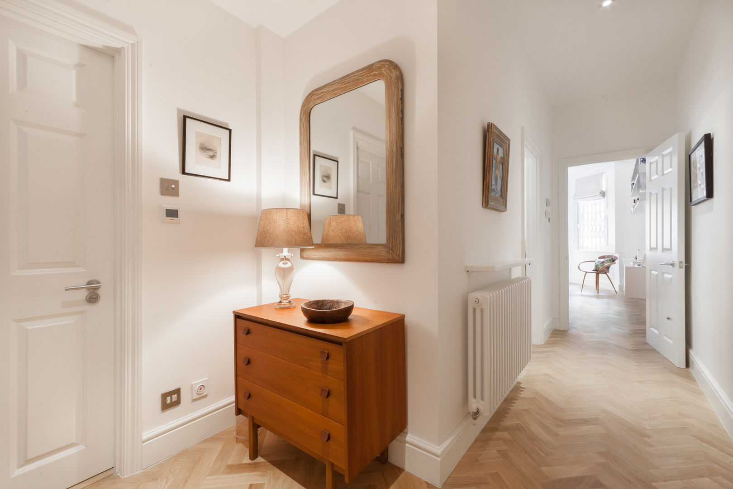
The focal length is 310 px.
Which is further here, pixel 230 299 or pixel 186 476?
pixel 230 299

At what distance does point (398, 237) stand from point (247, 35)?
182 centimetres

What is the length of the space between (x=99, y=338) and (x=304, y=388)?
1.10 m

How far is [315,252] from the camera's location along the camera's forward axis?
2039 mm

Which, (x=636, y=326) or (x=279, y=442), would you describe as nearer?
(x=279, y=442)

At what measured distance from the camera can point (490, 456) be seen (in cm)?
170

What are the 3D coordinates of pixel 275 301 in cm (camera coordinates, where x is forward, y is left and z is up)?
(227, 67, -42)

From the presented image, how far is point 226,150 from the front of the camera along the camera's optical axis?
79.7 inches

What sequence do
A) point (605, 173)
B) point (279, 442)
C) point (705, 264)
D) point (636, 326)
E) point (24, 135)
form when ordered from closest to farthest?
point (24, 135) < point (279, 442) < point (705, 264) < point (636, 326) < point (605, 173)

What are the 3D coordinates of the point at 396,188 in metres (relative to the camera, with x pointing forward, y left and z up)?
(1.63, -0.16, 0.30)

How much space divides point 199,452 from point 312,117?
214 centimetres

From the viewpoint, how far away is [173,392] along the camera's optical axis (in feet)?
5.78

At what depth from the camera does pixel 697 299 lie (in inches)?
106

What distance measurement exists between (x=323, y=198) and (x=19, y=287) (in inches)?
58.9

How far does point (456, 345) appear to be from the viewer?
1708mm

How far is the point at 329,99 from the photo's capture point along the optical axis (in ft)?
6.49

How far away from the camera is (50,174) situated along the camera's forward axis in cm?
146

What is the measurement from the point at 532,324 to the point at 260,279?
3.04 meters

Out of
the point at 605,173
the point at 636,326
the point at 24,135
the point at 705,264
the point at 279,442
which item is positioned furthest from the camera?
the point at 605,173

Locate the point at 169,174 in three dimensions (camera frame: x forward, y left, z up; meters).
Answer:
(1.76, 1.12, 0.40)

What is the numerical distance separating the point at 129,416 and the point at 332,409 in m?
1.12

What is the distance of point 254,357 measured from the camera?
5.51 feet

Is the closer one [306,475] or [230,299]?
[306,475]
